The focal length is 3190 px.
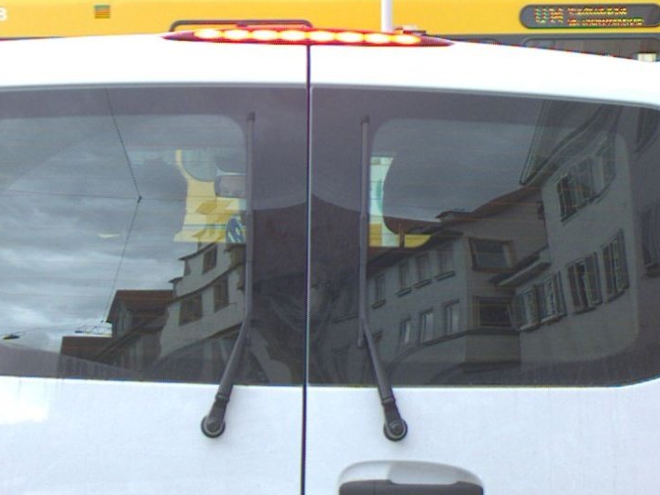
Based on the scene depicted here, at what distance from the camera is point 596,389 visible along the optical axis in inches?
214

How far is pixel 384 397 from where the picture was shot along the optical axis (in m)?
5.35

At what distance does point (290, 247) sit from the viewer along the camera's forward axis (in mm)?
5427

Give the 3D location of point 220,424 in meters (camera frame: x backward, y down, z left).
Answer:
(-5.43, 0.30, 0.19)

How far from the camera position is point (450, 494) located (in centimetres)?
547

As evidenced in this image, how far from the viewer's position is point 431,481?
214 inches

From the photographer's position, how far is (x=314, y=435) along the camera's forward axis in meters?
5.42

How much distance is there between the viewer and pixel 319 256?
545cm

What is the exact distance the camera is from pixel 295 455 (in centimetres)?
543

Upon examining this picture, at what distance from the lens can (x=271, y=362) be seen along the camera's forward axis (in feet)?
17.9
